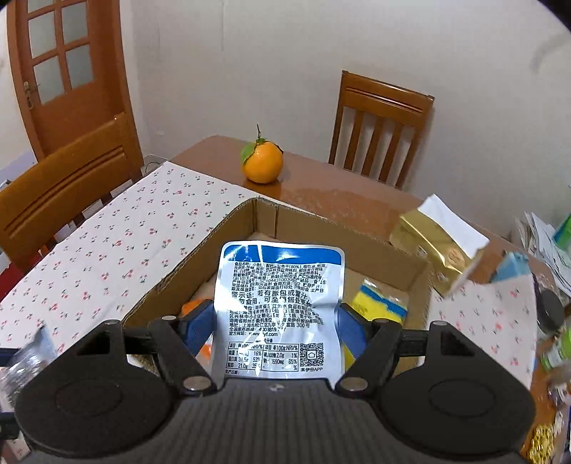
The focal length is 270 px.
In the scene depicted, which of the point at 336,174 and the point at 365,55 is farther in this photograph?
the point at 365,55

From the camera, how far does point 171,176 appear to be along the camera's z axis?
0.507m

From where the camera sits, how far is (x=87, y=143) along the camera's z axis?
421mm

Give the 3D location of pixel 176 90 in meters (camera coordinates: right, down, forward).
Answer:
(-0.638, -0.970, 1.382)

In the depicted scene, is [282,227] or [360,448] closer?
[360,448]

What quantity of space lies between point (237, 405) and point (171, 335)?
0.133 ft

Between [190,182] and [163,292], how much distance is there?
29.9cm

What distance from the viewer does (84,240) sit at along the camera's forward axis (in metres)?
0.376

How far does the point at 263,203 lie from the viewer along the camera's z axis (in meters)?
0.350

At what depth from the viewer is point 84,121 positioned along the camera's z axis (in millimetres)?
1338

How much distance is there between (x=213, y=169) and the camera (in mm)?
528

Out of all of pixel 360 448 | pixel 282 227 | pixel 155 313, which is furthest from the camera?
pixel 282 227

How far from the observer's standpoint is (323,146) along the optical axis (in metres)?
1.208

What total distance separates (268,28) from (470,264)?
1.215 meters

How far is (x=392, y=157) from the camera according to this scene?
3.264ft

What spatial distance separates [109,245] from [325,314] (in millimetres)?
386

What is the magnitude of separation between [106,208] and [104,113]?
164.2 centimetres

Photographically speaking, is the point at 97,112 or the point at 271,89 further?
the point at 97,112

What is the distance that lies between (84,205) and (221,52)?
1104 millimetres

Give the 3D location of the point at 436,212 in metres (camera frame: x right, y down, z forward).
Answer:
(0.257, -0.053, 0.373)

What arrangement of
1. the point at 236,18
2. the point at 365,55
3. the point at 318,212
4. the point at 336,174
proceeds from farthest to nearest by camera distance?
the point at 236,18
the point at 365,55
the point at 336,174
the point at 318,212

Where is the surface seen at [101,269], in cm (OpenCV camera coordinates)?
(-26.7, 3.7, 33.8)

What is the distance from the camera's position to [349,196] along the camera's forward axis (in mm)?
487
